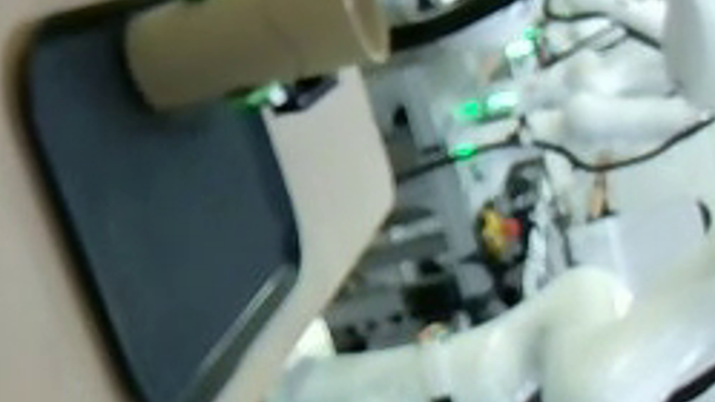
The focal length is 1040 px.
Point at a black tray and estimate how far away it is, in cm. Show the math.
Pixel: (173, 202)
Endpoints: (101, 5), (234, 366)
Size in the image = sqrt((234 - 101)^2 + (366 - 5)^2) = 385 px
Actual size: about 26.1 cm
Distance = focal length * actual size / size in the image = 1040 * 26.1 / 385 = 70.5 cm
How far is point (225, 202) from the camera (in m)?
0.789
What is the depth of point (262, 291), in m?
0.816
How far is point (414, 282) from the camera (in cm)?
295.8
